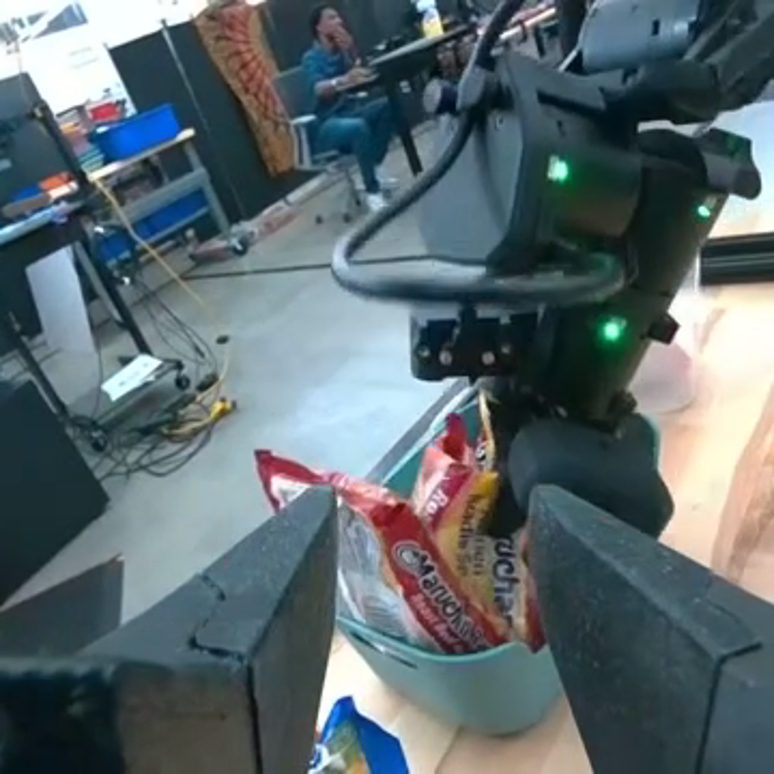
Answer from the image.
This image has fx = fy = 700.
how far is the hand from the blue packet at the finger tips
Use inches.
6.9 in

